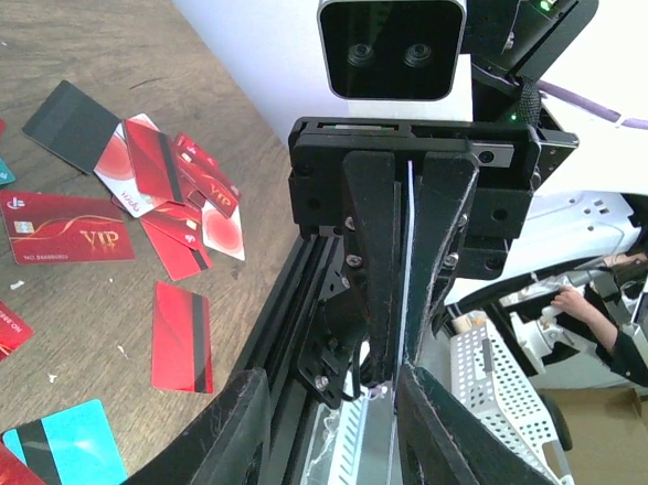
Question: If the camera panned left, would the big red card seen at <1, 332>'s distance from the centre of the view grow?
Answer: no

Question: Sorting by position in the frame with the lowest in the image listed first, which of the blue card seen at <67, 448> or the big red card seen at <1, 332> comes first?
Answer: the blue card

